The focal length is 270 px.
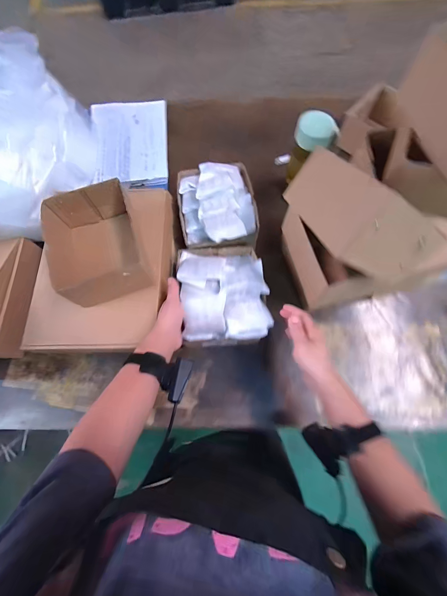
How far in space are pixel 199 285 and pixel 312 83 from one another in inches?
80.50

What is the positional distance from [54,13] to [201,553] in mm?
2276

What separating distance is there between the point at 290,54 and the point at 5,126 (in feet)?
6.76

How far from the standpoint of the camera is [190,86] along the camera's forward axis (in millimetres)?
1743

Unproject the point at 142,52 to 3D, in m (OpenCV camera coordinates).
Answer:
(-0.480, -1.451, 1.578)

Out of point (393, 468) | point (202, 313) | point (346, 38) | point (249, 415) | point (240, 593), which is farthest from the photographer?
point (346, 38)

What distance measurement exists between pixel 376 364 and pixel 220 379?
323 mm

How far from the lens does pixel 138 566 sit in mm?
186

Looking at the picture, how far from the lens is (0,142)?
48.2 cm

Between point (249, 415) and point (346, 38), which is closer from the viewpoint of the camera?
point (249, 415)

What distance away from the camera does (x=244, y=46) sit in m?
1.77

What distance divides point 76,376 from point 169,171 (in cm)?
54.3

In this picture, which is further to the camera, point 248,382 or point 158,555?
point 248,382

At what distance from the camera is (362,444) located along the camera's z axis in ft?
1.15

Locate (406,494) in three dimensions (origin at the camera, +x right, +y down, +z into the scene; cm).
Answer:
(20.6, 22.1, 30.1)

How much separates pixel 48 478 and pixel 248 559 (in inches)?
8.51

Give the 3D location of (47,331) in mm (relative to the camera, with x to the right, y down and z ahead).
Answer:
(-350, 66, 531)

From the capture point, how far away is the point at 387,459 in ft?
1.06

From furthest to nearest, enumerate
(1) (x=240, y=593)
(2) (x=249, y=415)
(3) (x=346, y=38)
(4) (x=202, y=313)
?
(3) (x=346, y=38) > (2) (x=249, y=415) > (4) (x=202, y=313) > (1) (x=240, y=593)

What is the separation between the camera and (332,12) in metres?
1.76

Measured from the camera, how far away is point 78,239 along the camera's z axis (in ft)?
1.83

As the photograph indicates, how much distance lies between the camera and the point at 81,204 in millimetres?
526

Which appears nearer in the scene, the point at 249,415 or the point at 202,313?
the point at 202,313
